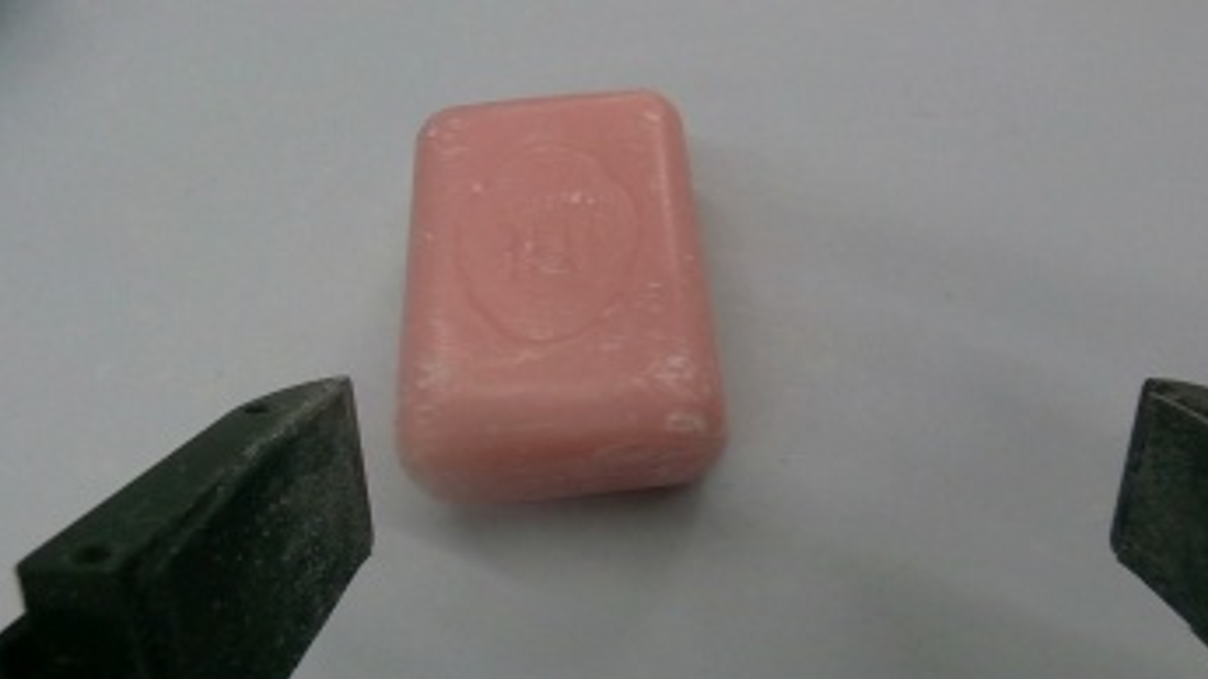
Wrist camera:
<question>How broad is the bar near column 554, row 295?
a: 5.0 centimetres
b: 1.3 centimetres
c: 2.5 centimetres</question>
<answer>a</answer>
